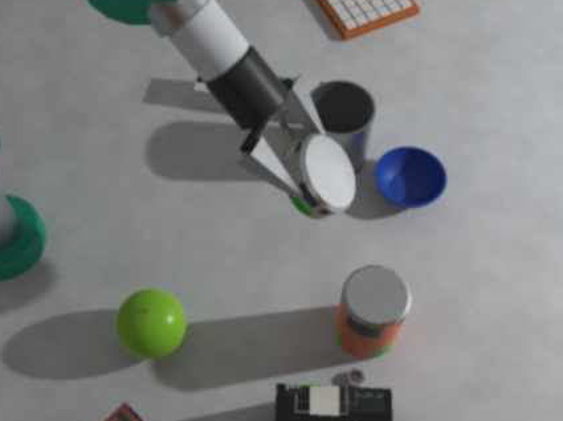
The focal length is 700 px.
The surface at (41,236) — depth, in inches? 34.7 inches
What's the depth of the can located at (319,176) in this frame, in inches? 27.7 inches
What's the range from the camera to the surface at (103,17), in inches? 43.6 inches
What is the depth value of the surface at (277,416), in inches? 28.5 inches
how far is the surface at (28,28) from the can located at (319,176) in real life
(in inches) 25.2 inches
